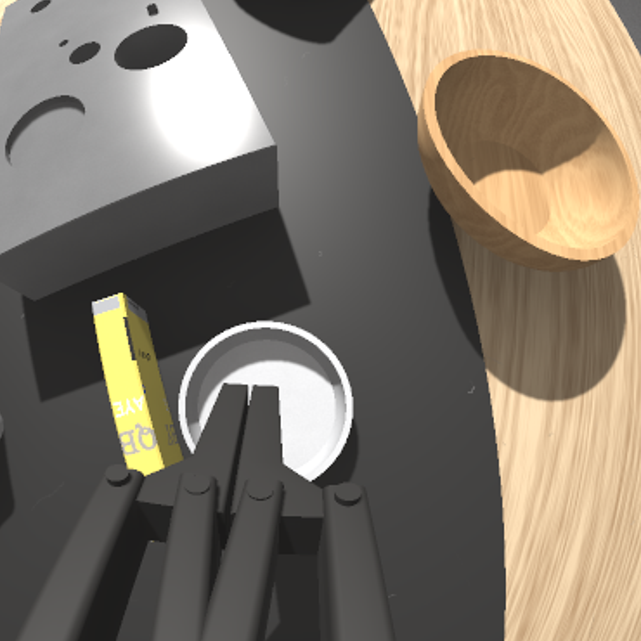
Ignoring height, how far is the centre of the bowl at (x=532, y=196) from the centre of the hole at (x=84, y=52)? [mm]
197
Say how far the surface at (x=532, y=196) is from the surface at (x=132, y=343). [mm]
180
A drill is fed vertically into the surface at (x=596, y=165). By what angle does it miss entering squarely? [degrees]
71
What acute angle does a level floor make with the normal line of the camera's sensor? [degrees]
76
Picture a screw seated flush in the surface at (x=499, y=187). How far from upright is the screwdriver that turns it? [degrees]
0
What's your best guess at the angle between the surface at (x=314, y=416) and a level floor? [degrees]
0
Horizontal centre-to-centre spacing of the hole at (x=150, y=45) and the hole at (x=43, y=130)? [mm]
57
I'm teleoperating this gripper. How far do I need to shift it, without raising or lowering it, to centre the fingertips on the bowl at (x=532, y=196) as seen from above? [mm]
144
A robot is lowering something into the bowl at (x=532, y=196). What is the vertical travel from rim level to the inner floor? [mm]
38
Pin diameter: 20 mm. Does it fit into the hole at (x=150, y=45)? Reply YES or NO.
YES
